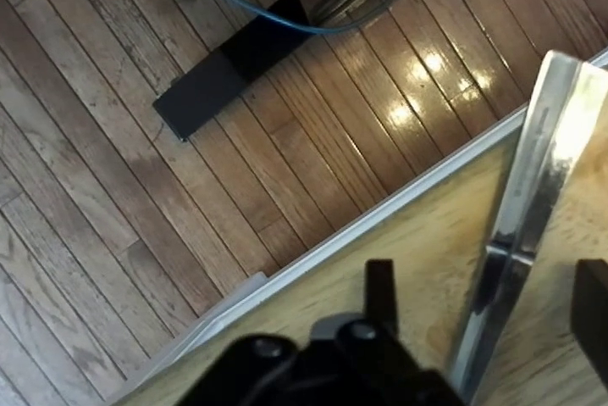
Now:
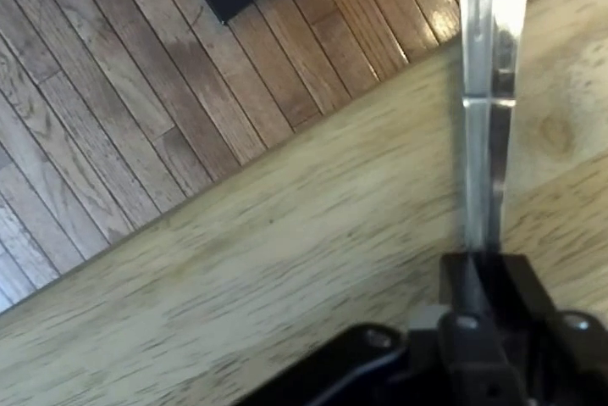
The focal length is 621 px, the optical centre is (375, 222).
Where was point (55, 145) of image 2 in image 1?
[18, 266]
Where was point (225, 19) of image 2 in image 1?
[185, 136]
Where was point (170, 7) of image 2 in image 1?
[131, 125]
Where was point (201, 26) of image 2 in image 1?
[163, 141]
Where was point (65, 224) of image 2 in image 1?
[29, 345]
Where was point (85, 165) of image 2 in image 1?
[49, 284]
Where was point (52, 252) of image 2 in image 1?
[15, 375]
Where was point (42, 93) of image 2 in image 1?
[4, 215]
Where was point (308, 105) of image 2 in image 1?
[271, 210]
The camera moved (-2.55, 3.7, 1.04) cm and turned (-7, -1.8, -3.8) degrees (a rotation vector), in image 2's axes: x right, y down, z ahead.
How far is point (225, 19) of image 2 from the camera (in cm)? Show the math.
In image 1: (185, 136)
Lens distortion: small
With the camera's turn undone = (185, 136) rotated by (7, 1.8, 3.8) degrees = (210, 46)
Parallax in y = 46 - 19 = 27 px
Pixels from centre = 46 - 222 = -176 px
Depth = (focal length · move down - pixels from centre · move ahead) / parallax = (621 · 3.7 - (-176) · 1.04) / 27 = (2297.7 - (-183.04)) / 27 = 2480.74 / 27 = 91.9 cm
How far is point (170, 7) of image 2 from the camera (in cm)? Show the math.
In image 1: (131, 125)
Lens distortion: small
With the camera's turn undone = (131, 125) rotated by (7, 1.8, 3.8) degrees = (156, 31)
Parallax in y = 31 - 7 = 24 px
Pixels from centre = 31 - 222 = -191 px
Depth = (focal length · move down - pixels from centre · move ahead) / parallax = (621 · 3.7 - (-191) · 1.04) / 24 = (2297.7 - (-198.64)) / 24 = 2496.34 / 24 = 104.0 cm
